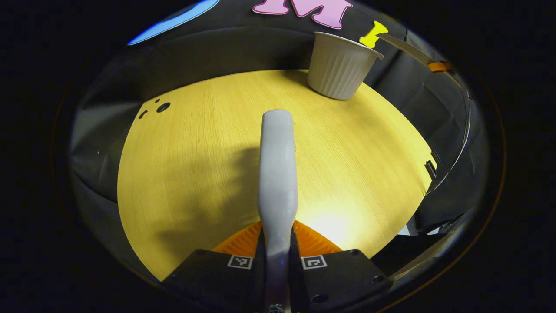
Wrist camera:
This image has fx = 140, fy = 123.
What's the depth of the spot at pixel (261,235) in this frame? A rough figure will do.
~0.11 metres
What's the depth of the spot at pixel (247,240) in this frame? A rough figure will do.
~0.10 metres
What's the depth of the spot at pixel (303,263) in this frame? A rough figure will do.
~0.06 metres
